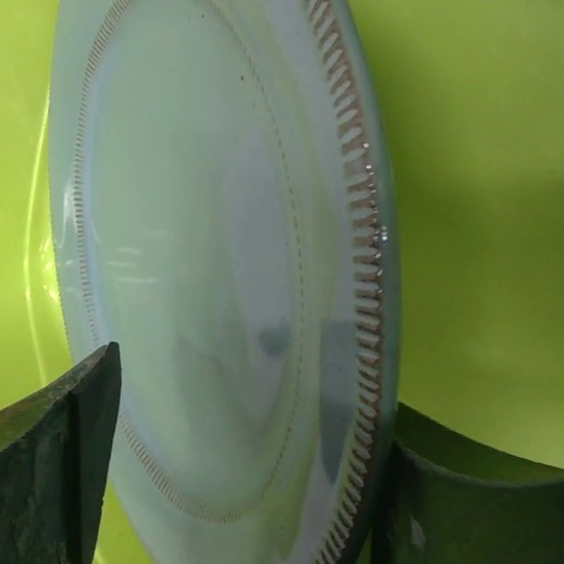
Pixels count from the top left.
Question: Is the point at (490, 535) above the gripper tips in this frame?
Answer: no

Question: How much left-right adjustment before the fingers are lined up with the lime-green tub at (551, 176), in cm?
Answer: 7.4 cm to the right

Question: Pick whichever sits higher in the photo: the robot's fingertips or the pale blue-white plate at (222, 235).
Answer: the pale blue-white plate at (222, 235)

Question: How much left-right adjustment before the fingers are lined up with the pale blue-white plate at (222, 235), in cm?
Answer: 0.3 cm to the right

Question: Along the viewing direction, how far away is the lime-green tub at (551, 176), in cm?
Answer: roughly 10.9 cm

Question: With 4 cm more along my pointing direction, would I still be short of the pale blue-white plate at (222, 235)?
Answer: no

